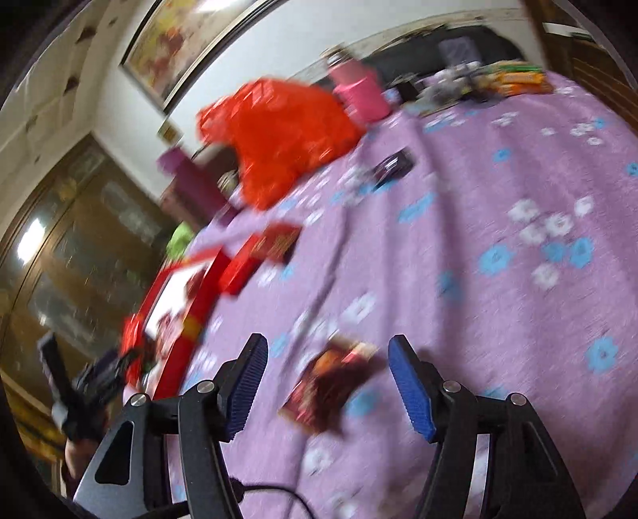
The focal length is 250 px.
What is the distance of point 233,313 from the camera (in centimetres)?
28.1

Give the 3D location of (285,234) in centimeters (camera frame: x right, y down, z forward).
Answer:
(-4.9, -4.9, 29.8)

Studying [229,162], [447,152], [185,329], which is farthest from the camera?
[229,162]

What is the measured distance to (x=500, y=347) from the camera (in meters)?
0.109

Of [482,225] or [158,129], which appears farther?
[158,129]

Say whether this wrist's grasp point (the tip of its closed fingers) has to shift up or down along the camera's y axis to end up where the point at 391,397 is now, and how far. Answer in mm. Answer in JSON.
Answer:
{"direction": "down", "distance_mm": 38}

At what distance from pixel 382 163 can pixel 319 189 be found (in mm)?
113

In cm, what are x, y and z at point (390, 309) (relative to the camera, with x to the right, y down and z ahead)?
(4.7, 2.6, 17.3)

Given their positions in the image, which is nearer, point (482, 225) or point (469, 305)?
point (469, 305)

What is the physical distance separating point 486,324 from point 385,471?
0.104m

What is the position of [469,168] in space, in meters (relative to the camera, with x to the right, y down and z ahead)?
(0.152, -0.111, 0.207)

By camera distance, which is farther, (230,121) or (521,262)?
(230,121)

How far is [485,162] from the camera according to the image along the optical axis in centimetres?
19.7

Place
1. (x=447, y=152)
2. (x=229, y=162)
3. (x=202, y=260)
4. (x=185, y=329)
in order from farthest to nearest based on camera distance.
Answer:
(x=229, y=162)
(x=202, y=260)
(x=185, y=329)
(x=447, y=152)

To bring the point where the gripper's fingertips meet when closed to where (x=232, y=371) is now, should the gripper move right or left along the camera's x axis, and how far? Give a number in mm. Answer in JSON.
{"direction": "left", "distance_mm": 37}

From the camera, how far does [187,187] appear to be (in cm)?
42.0

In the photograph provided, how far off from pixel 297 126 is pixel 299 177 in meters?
0.094

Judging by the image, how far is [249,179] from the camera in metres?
0.390

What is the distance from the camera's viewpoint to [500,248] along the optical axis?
0.478 feet

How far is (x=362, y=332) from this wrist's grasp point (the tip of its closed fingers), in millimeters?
53

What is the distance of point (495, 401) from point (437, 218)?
147mm

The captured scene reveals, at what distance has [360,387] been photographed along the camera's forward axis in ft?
0.480

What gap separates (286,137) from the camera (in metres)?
0.365

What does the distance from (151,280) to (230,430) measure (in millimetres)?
3530

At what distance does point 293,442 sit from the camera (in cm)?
14.3

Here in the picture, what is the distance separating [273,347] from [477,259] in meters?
0.185

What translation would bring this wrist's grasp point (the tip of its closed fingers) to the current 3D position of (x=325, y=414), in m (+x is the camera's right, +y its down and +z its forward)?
(-0.001, 0.054, 0.012)
